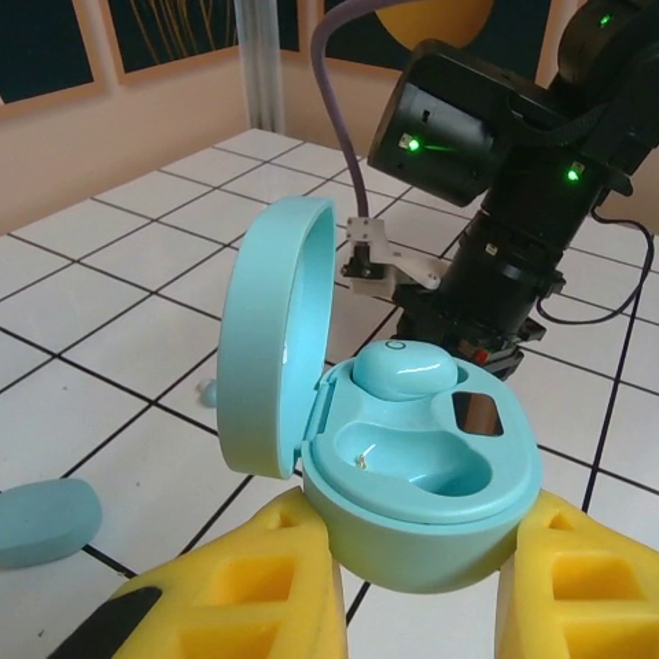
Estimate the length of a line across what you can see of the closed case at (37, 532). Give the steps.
True size ~ 4.5 cm
Edge pixels: (26, 485), (46, 564)
Size in the image = sqrt((46 - 26)**2 + (564 - 485)**2) = 81 px
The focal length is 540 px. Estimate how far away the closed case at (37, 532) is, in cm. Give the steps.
Distance = focal length * true size / size in the image = 540 * 4.5 / 81 = 30.0 cm
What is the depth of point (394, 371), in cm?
10.3
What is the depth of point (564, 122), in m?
0.26
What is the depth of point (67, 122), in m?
0.59
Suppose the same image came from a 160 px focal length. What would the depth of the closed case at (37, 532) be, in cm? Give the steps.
Distance = focal length * true size / size in the image = 160 * 4.5 / 81 = 8.9 cm
